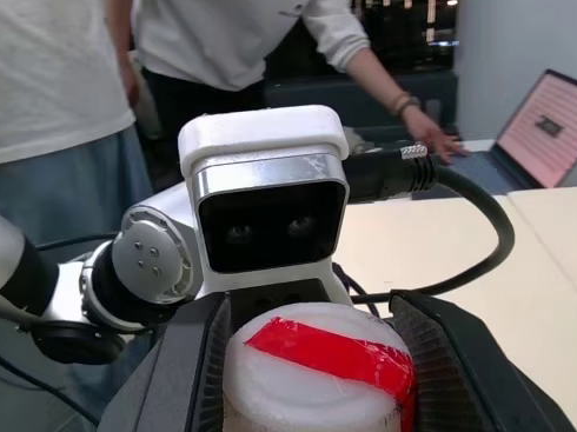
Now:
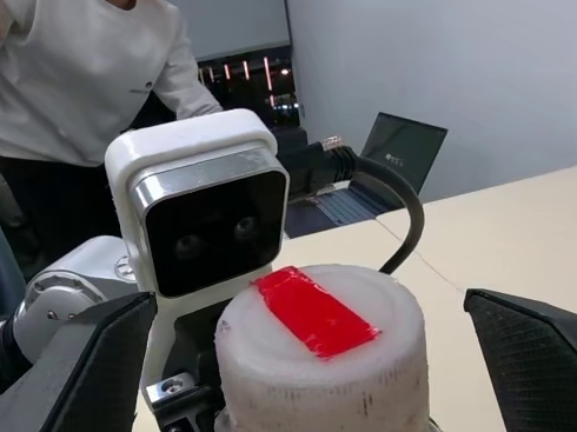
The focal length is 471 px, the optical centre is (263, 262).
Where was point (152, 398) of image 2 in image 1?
hidden
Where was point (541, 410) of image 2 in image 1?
on the gripper
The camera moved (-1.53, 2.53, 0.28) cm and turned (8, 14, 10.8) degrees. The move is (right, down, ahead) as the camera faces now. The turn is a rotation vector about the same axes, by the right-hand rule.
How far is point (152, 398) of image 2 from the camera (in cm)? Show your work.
In image 1: hidden, so can't triangulate
Depth ≈ 14.2 cm
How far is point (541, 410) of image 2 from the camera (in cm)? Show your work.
In image 1: it moves with the camera, so can't triangulate
Depth ≈ 7.7 cm
